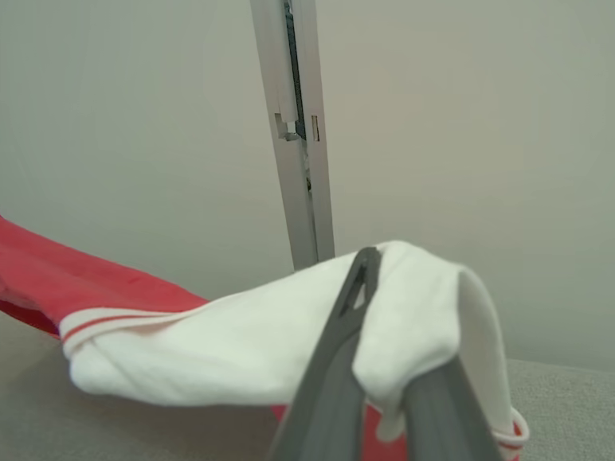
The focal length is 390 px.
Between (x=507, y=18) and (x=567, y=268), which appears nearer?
(x=507, y=18)

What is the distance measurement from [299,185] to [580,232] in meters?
0.390

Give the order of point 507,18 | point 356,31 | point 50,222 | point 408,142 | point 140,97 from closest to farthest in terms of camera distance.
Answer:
point 507,18, point 356,31, point 408,142, point 140,97, point 50,222

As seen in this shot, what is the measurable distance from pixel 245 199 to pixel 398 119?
26.6cm

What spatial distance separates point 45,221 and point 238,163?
0.435 metres

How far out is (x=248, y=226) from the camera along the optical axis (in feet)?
2.113

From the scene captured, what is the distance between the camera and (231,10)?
49.2 centimetres

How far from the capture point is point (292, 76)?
19.85 inches

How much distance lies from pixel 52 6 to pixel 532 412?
2.416 ft

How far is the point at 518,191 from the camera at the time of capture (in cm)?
47.2

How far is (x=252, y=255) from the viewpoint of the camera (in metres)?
0.671

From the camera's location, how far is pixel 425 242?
54.9cm

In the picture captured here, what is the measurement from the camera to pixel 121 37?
0.557 m

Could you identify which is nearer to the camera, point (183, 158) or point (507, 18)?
point (507, 18)

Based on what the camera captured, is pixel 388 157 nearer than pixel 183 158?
Yes

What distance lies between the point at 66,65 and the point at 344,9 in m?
0.418

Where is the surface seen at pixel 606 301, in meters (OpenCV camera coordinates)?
(0.425, 0.102, 0.500)

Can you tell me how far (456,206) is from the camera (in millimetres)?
510

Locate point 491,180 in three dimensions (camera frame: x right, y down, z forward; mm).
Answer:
(237, -65, 477)

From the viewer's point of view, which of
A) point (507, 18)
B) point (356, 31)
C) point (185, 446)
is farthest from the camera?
point (356, 31)

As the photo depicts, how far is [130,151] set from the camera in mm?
646

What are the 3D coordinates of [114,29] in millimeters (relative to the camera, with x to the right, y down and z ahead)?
(-254, -268, 555)
